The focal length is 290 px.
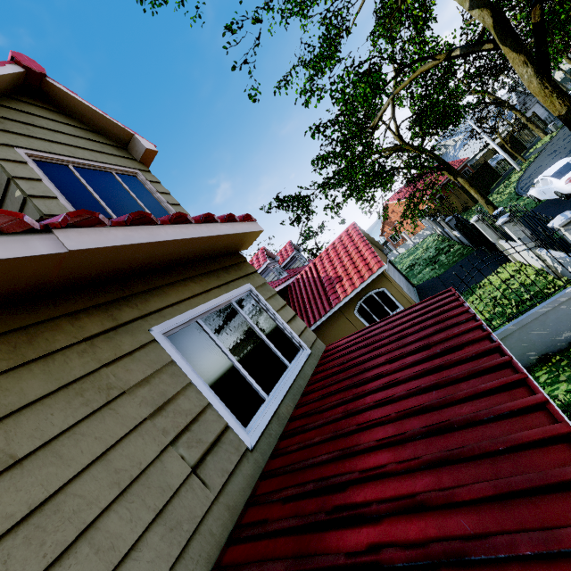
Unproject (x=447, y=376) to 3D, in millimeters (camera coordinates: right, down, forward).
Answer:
(1248, 698, 2201)

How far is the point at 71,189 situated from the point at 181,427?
287 centimetres

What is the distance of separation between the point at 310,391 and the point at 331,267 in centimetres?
1312

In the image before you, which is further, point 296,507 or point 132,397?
point 132,397

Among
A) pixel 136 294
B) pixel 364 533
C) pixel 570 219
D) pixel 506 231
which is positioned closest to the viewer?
pixel 364 533

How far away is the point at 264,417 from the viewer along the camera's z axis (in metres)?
2.82

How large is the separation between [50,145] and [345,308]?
13198mm

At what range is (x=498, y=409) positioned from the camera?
1615 mm

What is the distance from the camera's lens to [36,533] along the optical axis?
4.54ft

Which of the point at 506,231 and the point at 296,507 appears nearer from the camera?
the point at 296,507

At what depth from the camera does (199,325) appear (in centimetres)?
315

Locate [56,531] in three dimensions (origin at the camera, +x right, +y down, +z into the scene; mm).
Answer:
(-1144, 1229, 1428)

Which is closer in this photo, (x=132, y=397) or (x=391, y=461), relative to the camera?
(x=391, y=461)

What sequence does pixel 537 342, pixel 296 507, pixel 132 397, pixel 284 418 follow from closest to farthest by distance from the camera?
pixel 296 507 → pixel 132 397 → pixel 284 418 → pixel 537 342

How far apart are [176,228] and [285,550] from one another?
2.83 metres

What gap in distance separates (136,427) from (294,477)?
1191 millimetres

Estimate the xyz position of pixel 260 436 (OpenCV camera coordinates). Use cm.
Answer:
(-24, 140, 265)

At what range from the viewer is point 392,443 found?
185 cm

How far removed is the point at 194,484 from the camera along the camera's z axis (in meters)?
2.00

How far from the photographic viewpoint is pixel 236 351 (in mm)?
3287

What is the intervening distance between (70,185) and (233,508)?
3.63 m

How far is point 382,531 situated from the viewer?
1.38m

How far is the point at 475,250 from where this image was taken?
56.0ft
